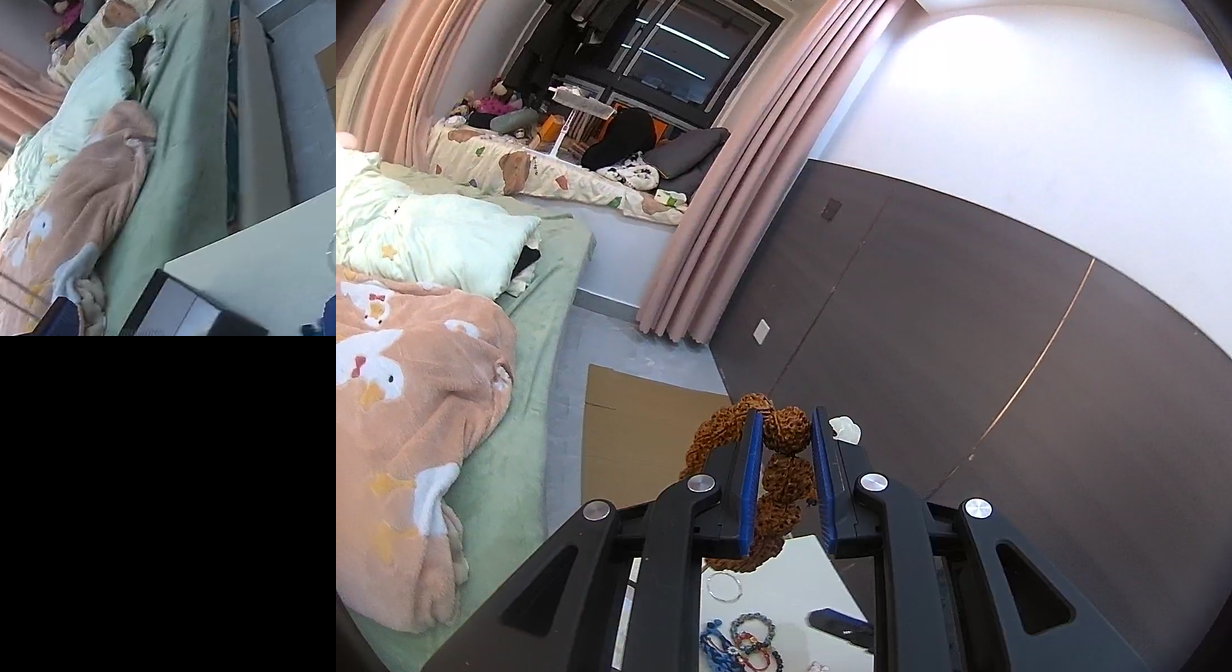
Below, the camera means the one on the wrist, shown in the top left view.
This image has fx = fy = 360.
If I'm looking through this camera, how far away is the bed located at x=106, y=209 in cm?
60.5 centimeters, roughly.
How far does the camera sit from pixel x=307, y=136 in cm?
It's 104.3 centimeters away.
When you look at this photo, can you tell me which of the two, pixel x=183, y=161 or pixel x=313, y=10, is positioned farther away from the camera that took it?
Pixel x=313, y=10 is the more distant one.
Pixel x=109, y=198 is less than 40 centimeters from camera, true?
No
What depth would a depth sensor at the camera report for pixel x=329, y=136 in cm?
Close to 96.4 centimeters.
